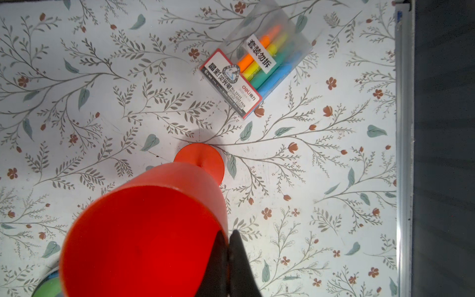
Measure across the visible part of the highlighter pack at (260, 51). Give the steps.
Actual span ≈ 14.5 cm
Opposite edges: (220, 93), (291, 20)
Span in the image = √((291 - 220)² + (93 - 20)²) = 102 px
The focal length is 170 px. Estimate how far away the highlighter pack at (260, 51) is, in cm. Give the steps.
Depth = focal length · actual span / span in the image = 170 · 14.5 / 102 = 24.2 cm
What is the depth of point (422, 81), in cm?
29.0
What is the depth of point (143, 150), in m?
0.258
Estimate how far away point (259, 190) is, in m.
0.262
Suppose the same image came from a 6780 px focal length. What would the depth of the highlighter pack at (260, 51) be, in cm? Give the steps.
Depth = focal length · actual span / span in the image = 6780 · 14.5 / 102 = 963.8 cm
